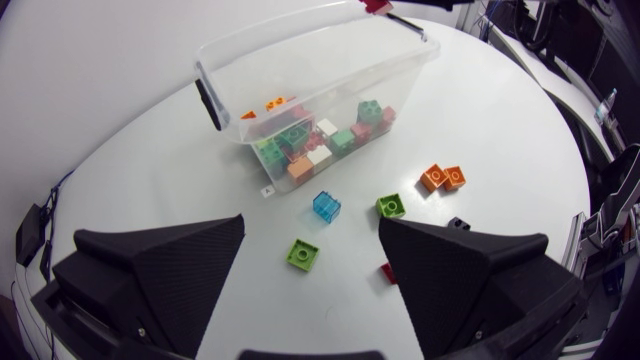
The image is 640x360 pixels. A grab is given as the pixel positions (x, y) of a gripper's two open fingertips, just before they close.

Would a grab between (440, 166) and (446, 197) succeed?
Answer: Yes

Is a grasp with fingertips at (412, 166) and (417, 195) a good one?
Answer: No

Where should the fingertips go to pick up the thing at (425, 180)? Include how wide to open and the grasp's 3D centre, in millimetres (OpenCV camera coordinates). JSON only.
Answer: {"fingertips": [[427, 162], [441, 200]], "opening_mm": 69, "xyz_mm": [194, 28, 318]}

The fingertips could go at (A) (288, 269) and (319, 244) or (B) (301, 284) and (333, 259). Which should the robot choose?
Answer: A

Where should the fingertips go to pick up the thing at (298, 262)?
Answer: [[284, 247], [322, 265]]

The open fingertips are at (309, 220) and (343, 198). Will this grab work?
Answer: Yes

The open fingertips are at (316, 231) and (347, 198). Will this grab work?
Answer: Yes

